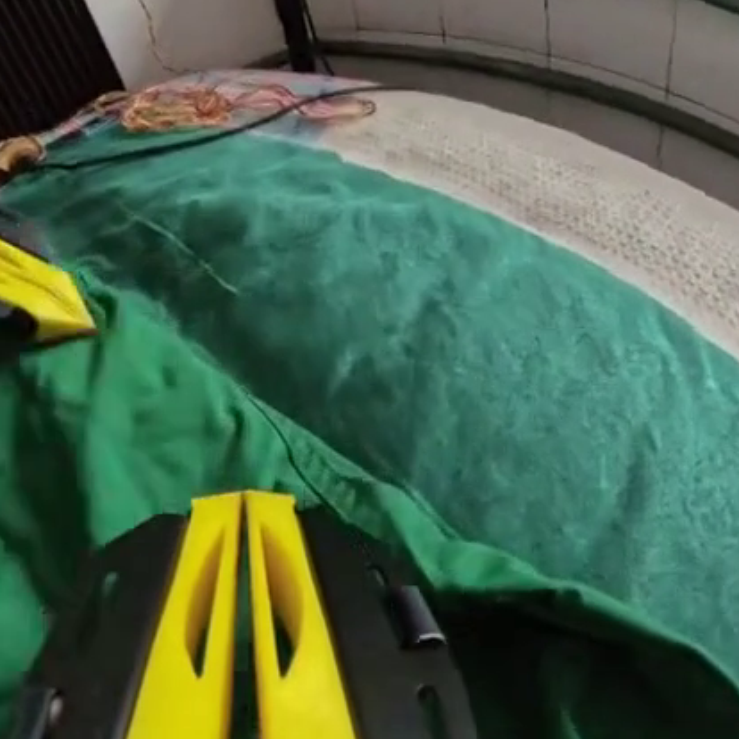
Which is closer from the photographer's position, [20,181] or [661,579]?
[661,579]

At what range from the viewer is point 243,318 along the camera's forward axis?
1.257ft

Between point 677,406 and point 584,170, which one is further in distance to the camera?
point 584,170

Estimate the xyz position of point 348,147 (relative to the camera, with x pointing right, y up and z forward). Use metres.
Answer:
(-0.015, 0.266, 0.591)

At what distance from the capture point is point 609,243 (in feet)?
1.42

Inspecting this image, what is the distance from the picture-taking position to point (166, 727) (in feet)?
0.18

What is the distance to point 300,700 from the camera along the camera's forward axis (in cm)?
6.2

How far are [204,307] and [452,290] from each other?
0.20 m

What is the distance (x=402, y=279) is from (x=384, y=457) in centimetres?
14.4

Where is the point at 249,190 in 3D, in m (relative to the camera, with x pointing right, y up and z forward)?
(-0.111, 0.183, 0.489)

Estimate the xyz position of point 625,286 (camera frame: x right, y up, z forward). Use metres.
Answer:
(0.186, 0.068, 0.354)

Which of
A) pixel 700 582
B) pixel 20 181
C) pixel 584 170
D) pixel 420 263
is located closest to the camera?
pixel 700 582

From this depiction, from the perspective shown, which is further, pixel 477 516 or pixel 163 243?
pixel 163 243

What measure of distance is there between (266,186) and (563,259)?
0.28 meters

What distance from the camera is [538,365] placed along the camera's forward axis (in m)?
0.30

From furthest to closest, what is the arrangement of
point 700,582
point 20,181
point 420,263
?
point 20,181 → point 420,263 → point 700,582

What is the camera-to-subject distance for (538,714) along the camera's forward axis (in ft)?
0.57

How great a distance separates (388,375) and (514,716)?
0.669ft

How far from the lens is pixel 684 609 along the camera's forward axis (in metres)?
0.20

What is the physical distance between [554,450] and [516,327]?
9.1 centimetres

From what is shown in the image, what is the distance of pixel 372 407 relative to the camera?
305mm

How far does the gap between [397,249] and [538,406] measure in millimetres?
173

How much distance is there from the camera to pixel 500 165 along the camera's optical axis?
54.2 cm
